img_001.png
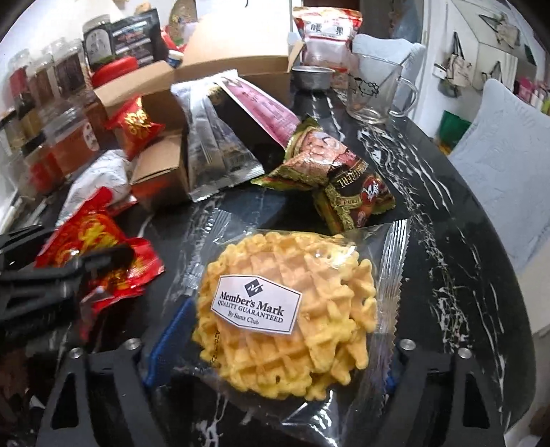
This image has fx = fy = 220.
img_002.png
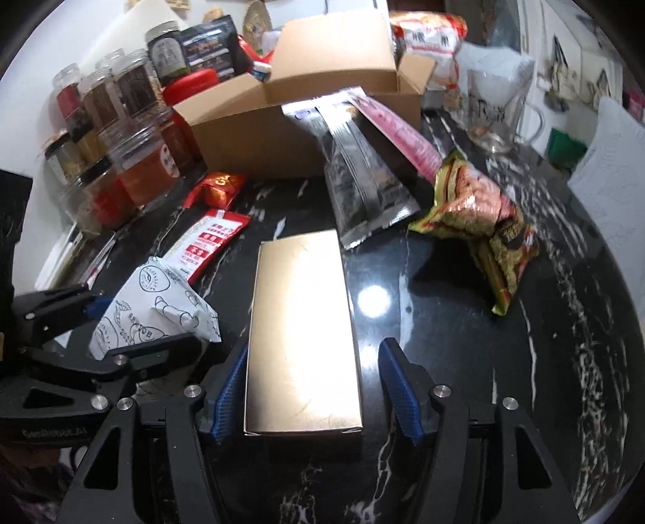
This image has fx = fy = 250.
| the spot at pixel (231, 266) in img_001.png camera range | 104 mm |
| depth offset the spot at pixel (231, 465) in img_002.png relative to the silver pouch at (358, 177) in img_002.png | -61 mm |
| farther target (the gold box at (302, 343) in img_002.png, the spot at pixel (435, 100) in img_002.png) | the spot at pixel (435, 100) in img_002.png |
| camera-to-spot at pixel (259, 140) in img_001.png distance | 240 mm |
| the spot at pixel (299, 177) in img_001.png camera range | 138 mm |
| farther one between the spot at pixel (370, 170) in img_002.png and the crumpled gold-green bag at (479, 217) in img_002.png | the spot at pixel (370, 170) in img_002.png |
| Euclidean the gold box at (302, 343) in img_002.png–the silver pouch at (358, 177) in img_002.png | 116 mm |
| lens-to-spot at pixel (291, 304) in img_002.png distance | 109 mm |
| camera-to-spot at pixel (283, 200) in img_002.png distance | 229 mm |
